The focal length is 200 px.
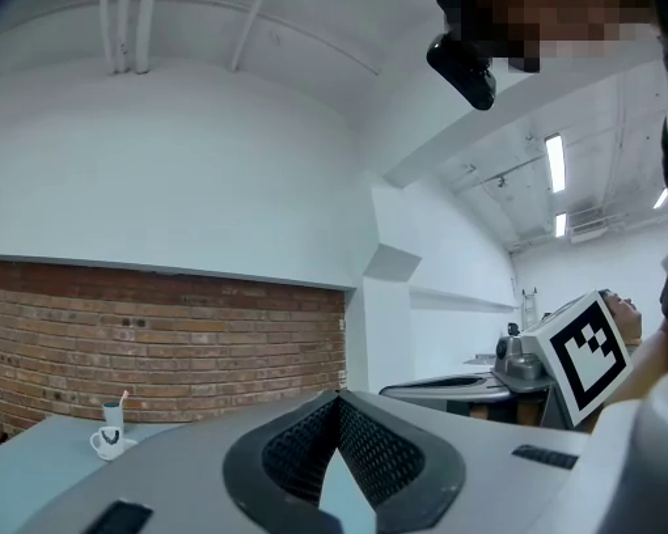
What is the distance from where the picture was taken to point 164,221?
67.5cm

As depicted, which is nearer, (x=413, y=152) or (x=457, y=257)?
(x=413, y=152)

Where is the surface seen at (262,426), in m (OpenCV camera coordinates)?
(-0.029, 0.062, 0.061)

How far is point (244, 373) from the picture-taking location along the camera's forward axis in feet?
2.567

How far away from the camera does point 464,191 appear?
8.572 ft

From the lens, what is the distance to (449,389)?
120mm

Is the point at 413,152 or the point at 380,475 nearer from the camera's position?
the point at 380,475

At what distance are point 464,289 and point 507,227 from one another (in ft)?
9.037

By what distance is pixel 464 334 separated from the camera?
199.2 cm

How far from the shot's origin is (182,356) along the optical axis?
2.187 feet

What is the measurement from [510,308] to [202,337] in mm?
5227

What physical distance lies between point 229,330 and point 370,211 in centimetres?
95.8

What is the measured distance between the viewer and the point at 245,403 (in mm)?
734

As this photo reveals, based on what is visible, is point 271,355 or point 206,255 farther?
point 271,355

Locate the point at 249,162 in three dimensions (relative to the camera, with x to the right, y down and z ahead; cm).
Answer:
(-44.9, -57.0, 97.8)

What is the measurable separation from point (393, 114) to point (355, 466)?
1694mm

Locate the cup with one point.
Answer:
[109,439]

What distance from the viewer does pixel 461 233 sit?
2445 millimetres
